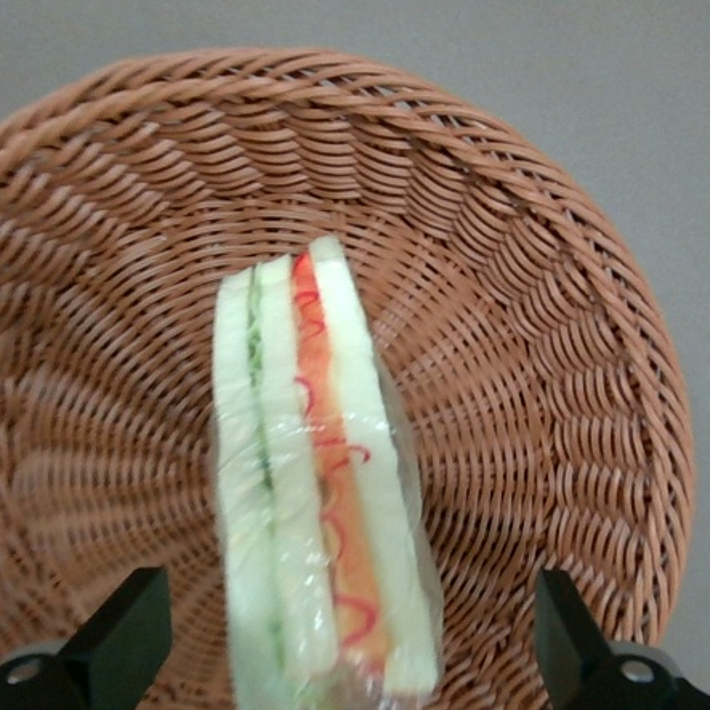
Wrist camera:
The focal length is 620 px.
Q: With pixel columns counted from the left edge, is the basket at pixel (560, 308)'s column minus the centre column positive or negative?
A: Positive
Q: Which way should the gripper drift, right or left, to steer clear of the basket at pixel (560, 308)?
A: Left
